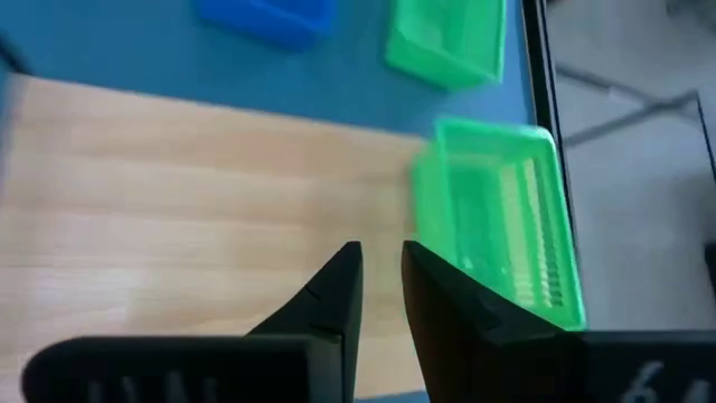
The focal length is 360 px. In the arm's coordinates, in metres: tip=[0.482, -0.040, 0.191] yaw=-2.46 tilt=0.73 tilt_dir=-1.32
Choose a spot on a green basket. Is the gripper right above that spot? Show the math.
Green basket: pixel (445, 40)
Where the gripper would land: (293, 291)
Error right in the image ~ 0.164 m
Error up in the image ~ 0.280 m
Image right, in the arm's axes = (cos(yaw), sin(yaw)) = (cos(-2.46), sin(-2.46)) = (-0.777, -0.630)
Image up, in the arm's axes = (-sin(yaw), cos(yaw)) = (0.630, -0.777)
Move = error right * image right + error up * image up = 0.164 * (-0.777, -0.630) + 0.280 * (0.630, -0.777) = (0.049, -0.321) m
Goal = tip + move = (0.482, -0.040) + (0.049, -0.321) = (0.531, -0.361) m
Distance to move = sqrt(0.049**2 + (-0.321)**2) = 0.325 m
Lined up (within 0.02 m)? 0.325 >= 0.02, so no
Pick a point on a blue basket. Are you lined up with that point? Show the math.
Blue basket: pixel (289, 22)
Where the gripper would land: (293, 291)
Error right in the image ~ -0.016 m
Error up in the image ~ 0.210 m
Image right, in the arm's axes = (cos(yaw), sin(yaw)) = (cos(-2.46), sin(-2.46)) = (-0.777, -0.630)
Image up, in the arm's axes = (-sin(yaw), cos(yaw)) = (0.630, -0.777)
Move = error right * image right + error up * image up = -0.016 * (-0.777, -0.630) + 0.210 * (0.630, -0.777) = (0.145, -0.153) m
Goal = tip + move = (0.482, -0.040) + (0.145, -0.153) = (0.627, -0.193) m
Distance to move = sqrt(0.145**2 + (-0.153)**2) = 0.211 m
Lined up (within 0.02 m)? 0.211 >= 0.02, so no
